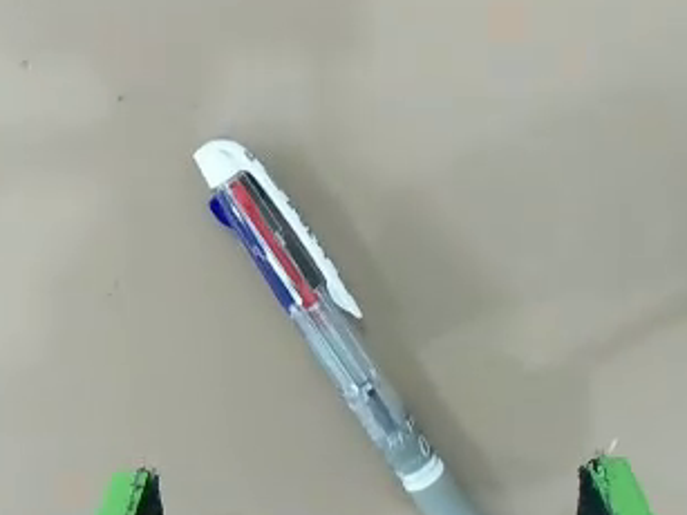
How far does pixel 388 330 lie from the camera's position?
18.2 cm

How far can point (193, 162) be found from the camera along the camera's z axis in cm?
17.1

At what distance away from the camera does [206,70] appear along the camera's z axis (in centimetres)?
16.7

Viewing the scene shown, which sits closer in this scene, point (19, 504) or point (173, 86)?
point (173, 86)

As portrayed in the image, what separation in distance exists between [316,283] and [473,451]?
5.8 centimetres

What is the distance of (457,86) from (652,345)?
78mm

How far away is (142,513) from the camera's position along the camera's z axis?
0.420 ft

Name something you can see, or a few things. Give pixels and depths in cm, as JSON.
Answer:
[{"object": "white-silver pen", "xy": [356, 372], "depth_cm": 17.8}]

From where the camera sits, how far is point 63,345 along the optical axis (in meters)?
0.181

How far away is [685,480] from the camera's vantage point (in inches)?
7.68

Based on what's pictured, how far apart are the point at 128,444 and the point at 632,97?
0.142m

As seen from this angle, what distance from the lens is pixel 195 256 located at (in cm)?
17.6

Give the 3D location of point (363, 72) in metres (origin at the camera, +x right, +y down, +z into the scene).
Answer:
(0.004, -0.039, 0.167)

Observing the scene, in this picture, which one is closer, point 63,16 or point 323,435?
point 63,16

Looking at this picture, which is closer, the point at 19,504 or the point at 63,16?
the point at 63,16

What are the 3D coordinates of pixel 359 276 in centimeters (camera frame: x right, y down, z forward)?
(0.3, 0.4, 17.9)

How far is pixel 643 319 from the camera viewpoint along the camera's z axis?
0.183 meters

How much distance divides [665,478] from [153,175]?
0.148 metres
